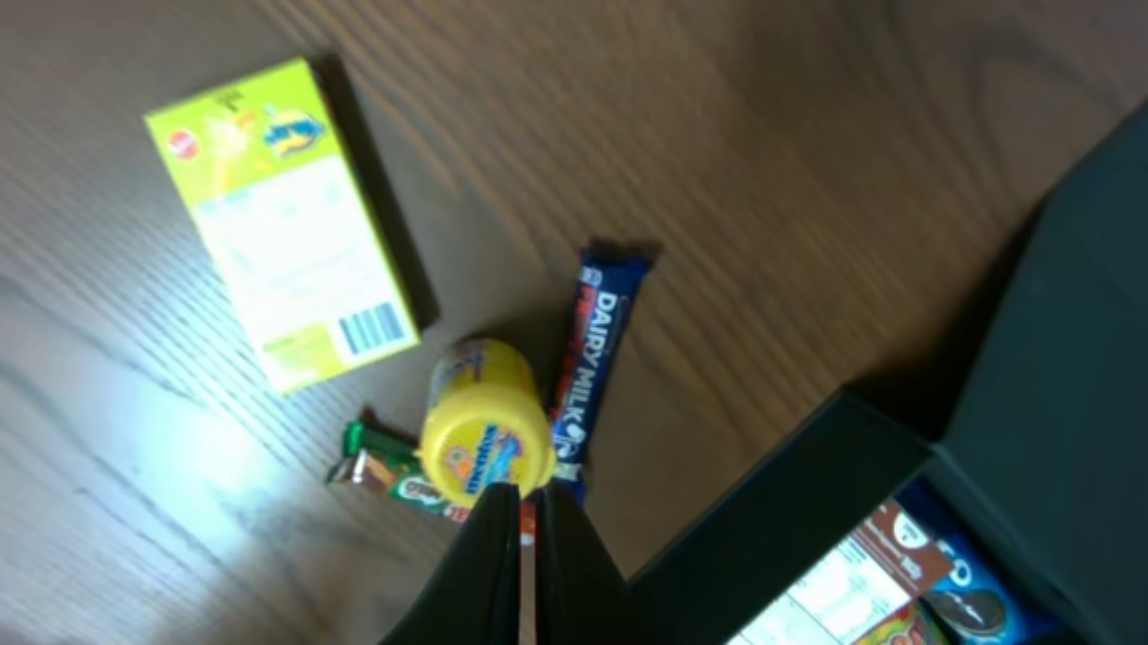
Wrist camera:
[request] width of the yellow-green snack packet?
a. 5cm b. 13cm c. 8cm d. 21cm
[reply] c.
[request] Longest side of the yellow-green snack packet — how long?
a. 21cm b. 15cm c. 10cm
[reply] b.
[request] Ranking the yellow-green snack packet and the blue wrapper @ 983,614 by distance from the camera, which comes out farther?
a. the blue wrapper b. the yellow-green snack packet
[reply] a.
